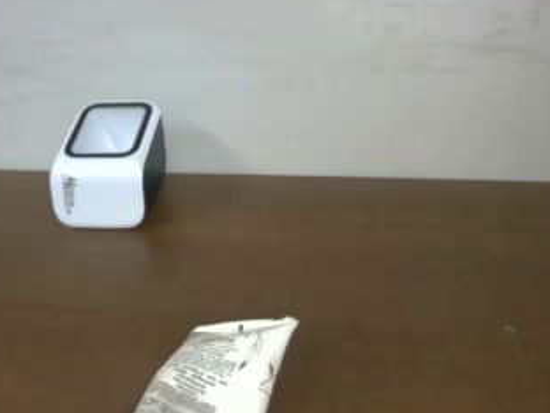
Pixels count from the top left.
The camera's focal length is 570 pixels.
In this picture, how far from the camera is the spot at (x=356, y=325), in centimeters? Around 39.9 centimeters.
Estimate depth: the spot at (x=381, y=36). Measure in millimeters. The depth is 564 millimeters.
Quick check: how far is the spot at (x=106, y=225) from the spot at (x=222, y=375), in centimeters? It comes to 26.9 centimeters.
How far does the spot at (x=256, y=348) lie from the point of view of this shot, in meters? It's roughly 0.334 meters from the lens.
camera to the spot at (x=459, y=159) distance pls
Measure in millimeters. 608 millimeters.
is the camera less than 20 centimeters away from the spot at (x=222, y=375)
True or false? false
